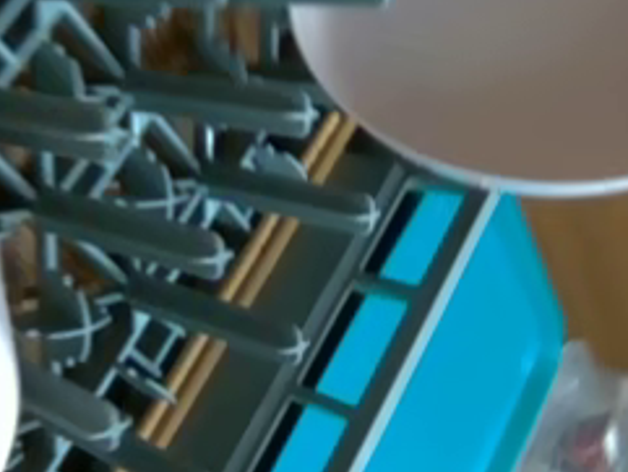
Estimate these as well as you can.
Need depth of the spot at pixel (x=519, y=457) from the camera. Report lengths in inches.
Roughly 26.7 in from the viewpoint.
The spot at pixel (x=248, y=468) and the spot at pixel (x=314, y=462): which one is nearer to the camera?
The nearer one is the spot at pixel (x=248, y=468).
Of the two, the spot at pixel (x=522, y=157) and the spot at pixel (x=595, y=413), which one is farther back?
The spot at pixel (x=595, y=413).
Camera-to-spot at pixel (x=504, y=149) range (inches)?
That's 10.6 in.
